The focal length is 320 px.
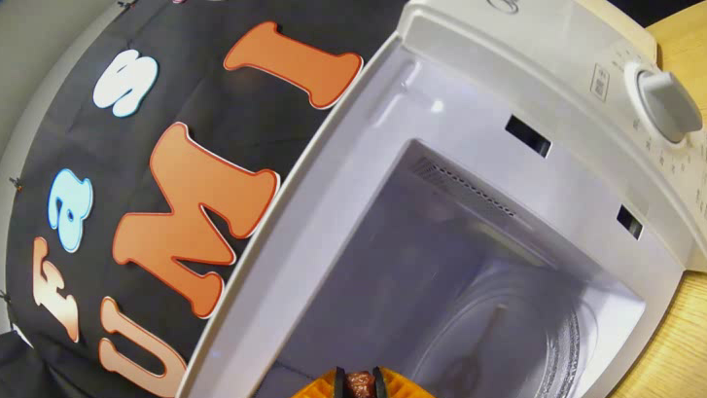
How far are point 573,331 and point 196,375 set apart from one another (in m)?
0.213

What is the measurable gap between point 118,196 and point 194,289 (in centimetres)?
31.0

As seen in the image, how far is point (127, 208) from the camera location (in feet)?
1.844

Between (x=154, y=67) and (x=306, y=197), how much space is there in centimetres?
77.1

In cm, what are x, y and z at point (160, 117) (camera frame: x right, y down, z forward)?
(-42.0, -21.7, 57.1)

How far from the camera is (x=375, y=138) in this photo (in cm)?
10.3

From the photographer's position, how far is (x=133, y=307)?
1.814ft

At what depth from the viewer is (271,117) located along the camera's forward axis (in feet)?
1.840

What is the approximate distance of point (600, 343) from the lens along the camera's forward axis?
12.0cm

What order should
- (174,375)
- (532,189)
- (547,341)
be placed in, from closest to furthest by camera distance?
(532,189)
(547,341)
(174,375)

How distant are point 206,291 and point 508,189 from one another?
60.1cm

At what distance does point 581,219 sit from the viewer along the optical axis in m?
0.101

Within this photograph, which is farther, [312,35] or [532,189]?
[312,35]

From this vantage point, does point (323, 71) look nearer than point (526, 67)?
No

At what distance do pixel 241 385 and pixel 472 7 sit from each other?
0.180 meters

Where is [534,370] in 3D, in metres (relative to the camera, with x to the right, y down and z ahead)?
(0.122, 0.125, 0.151)

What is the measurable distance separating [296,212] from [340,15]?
0.664 metres

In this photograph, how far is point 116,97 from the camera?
1.915 feet

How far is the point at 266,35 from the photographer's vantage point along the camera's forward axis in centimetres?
57.7

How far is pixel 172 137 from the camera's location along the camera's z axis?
0.565 meters

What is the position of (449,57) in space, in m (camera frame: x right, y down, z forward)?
(0.032, -0.056, 0.094)

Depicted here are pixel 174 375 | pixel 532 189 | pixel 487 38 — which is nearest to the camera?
pixel 487 38
